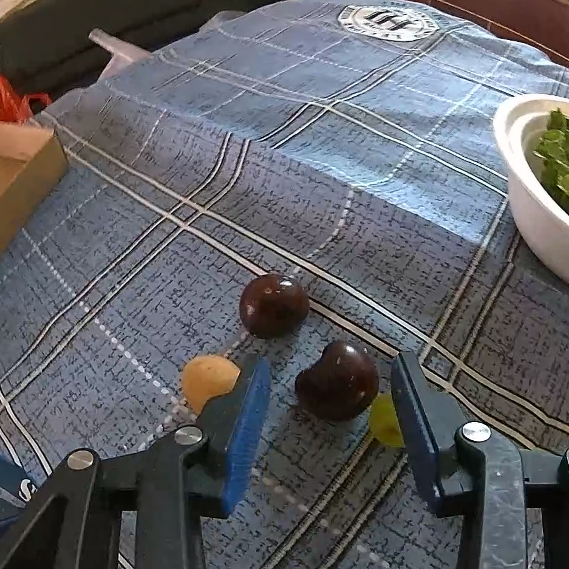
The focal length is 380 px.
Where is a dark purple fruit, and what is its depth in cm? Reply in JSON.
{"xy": [340, 385], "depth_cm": 12.3}
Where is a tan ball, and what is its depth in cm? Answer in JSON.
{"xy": [208, 374], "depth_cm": 12.6}
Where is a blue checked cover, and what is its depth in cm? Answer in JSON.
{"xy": [367, 197], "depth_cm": 18.2}
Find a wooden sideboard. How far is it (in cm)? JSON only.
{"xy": [515, 7], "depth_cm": 50.9}
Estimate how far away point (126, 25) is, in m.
0.797
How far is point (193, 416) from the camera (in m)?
0.137
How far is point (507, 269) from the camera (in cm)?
15.9
